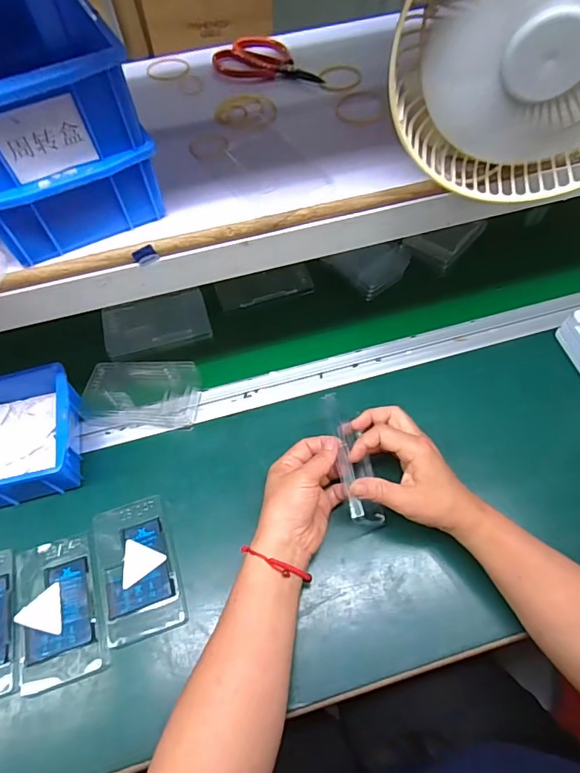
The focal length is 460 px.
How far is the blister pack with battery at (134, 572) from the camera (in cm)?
45.2
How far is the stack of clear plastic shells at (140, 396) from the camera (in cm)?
55.0
